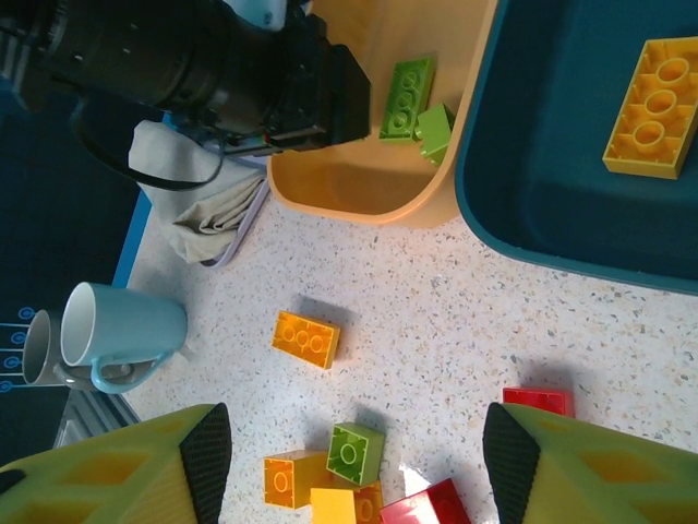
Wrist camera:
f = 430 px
| finger-to-orange tub near x=366, y=180 gap | 27.6 centimetres |
